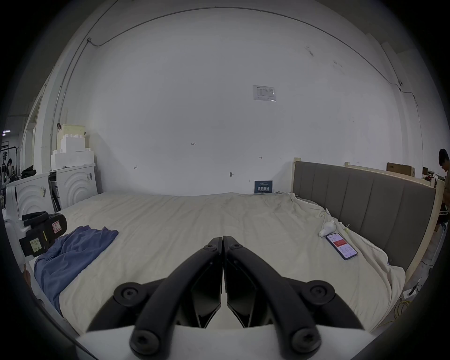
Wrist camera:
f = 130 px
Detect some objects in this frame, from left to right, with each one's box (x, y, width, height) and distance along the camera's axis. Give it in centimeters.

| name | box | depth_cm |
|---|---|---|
| dark blue sign | [254, 180, 18, 14] | 121.9 |
| white plastic object | [318, 220, 18, 17] | 46.0 |

